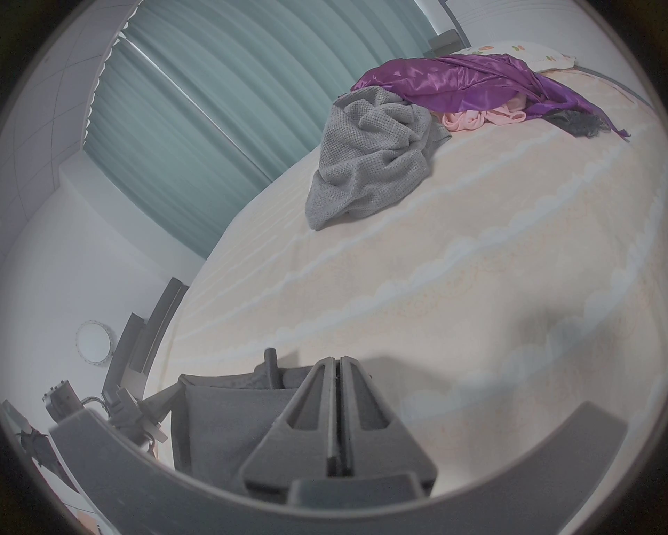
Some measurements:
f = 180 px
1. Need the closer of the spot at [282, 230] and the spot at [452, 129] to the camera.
the spot at [452, 129]
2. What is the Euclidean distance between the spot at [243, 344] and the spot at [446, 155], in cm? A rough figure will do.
35 cm
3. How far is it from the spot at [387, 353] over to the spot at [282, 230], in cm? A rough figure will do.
31 cm
